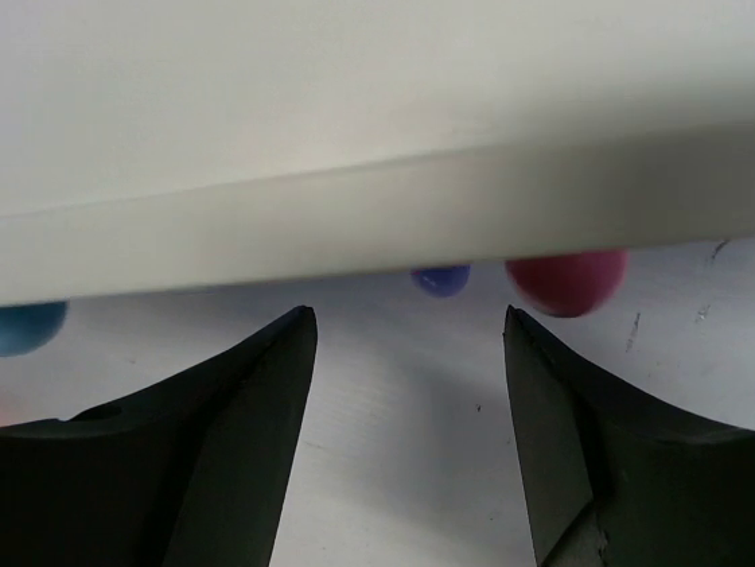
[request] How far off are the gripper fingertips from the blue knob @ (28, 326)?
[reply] Approx. 8.7 centimeters
